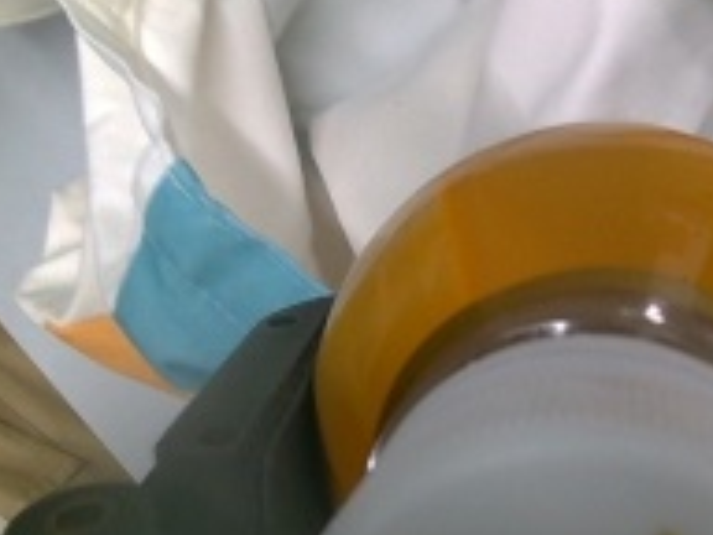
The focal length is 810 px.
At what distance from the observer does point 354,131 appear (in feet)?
1.001

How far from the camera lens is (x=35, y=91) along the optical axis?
393 mm

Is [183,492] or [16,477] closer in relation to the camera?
[183,492]

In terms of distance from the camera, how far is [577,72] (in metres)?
0.211

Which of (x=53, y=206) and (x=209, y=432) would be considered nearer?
(x=209, y=432)

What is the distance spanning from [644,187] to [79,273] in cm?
26.9

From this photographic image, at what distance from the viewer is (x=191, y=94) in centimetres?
27.5

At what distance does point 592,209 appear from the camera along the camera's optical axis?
7.5 cm

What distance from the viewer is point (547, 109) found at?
0.221m

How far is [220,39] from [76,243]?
108 mm

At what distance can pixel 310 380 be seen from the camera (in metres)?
0.089

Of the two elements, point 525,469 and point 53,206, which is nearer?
point 525,469

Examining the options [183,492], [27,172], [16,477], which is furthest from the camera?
[16,477]

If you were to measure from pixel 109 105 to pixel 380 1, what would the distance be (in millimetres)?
114

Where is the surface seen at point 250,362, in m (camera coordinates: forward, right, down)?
(0.090, -0.011, 0.010)

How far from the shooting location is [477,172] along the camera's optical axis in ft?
0.261

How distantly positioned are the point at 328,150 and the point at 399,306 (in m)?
0.235

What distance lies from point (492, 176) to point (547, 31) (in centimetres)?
15.9

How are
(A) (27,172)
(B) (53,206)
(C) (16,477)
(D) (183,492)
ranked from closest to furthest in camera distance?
(D) (183,492) < (B) (53,206) < (A) (27,172) < (C) (16,477)

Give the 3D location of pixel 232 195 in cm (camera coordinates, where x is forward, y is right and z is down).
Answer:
(28.0, -3.9, -2.4)

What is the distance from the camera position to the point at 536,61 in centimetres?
22.6

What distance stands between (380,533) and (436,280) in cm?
3.1

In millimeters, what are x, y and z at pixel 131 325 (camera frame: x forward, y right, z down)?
(220, -55, 15)
